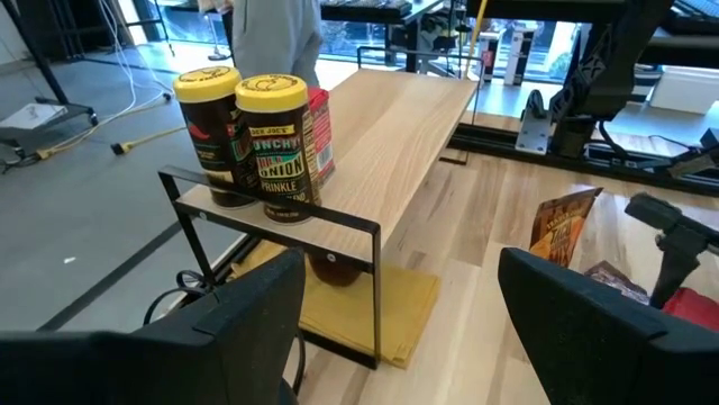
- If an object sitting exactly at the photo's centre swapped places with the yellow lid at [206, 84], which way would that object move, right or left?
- Left
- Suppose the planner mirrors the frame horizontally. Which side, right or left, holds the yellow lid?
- Right
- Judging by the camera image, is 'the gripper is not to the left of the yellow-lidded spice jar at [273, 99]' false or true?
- True
